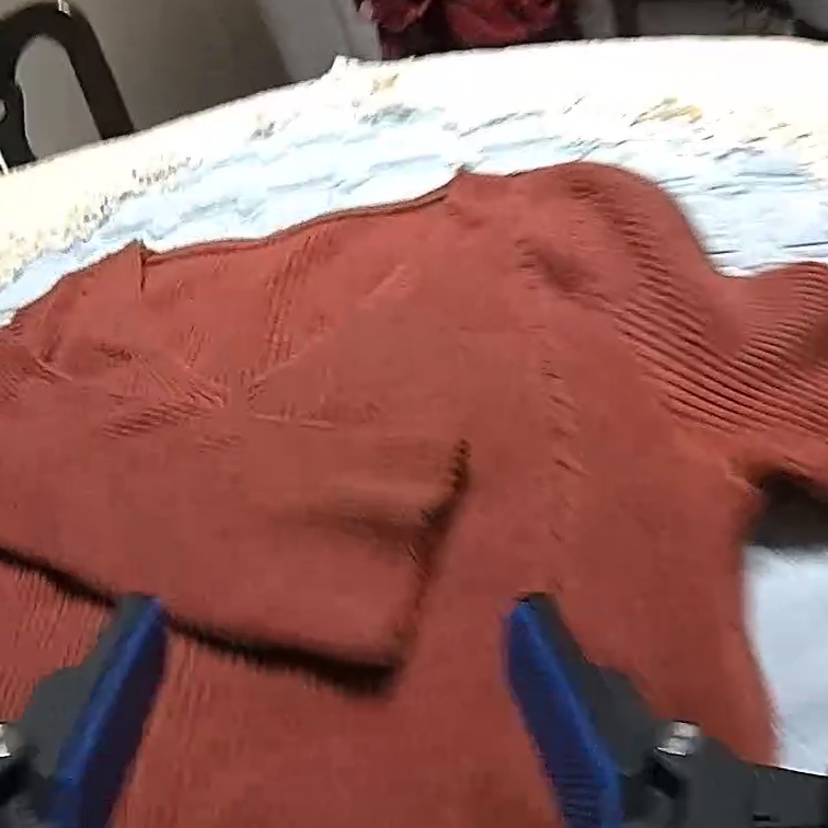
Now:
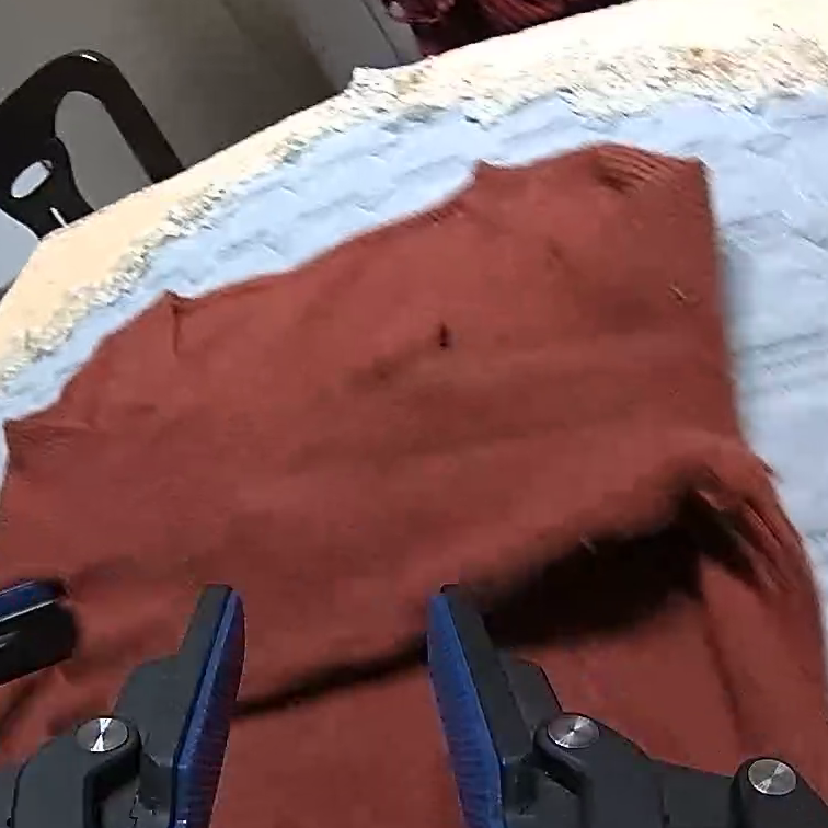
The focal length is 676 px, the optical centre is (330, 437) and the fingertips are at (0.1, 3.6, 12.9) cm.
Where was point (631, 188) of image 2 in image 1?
[611, 210]
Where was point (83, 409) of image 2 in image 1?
[39, 342]
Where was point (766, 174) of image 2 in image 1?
[723, 217]
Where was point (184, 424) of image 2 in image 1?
[149, 369]
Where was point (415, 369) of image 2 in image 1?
[386, 346]
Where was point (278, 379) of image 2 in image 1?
[243, 339]
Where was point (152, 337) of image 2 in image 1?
[117, 283]
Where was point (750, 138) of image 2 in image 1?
[713, 183]
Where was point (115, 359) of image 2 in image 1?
[76, 299]
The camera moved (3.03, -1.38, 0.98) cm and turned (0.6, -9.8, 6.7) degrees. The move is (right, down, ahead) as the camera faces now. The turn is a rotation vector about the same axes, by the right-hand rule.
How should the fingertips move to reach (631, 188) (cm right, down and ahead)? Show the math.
Match in image 1: (611, 210)
Lens distortion: too large to triangulate
Depth ≈ 20.7 cm
Right of the camera ≈ 10.5 cm
Down from the camera ≈ -8.6 cm
From the fingertips = (right, down, depth) - fingertips = (10.5, -8.6, 20.7) - (0.1, 3.6, 12.9) = (10.4, -12.2, 7.8) cm
Between the fingers? no
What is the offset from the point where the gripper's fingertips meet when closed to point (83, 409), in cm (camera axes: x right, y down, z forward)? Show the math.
Match in image 1: (39, 342)
Lens distortion: too large to triangulate
Depth ≈ 33.7 cm
Right of the camera ≈ -12.9 cm
Down from the camera ≈ -1.5 cm
From the fingertips = (right, down, depth) - fingertips = (-12.9, -1.5, 33.7) - (0.1, 3.6, 12.9) = (-13.0, -5.1, 20.8) cm
Between the fingers? no
